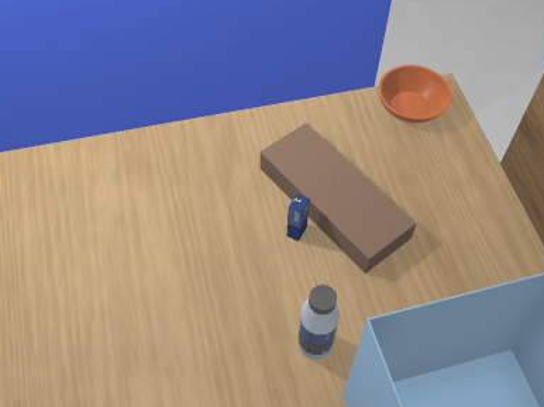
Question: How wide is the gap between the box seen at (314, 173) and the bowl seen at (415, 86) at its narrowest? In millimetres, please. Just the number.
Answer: 113

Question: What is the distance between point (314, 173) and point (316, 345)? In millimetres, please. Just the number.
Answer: 251

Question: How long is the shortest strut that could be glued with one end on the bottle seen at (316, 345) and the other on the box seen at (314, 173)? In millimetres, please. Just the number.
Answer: 97

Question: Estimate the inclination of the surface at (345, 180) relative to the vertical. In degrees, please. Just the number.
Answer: 90

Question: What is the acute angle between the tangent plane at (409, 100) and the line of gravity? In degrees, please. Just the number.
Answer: 90

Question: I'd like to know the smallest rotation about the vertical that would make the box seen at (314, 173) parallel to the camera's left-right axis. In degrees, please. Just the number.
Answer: 51

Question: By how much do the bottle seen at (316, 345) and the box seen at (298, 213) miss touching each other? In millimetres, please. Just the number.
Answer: 124

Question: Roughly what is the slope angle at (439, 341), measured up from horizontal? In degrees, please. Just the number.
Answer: 90

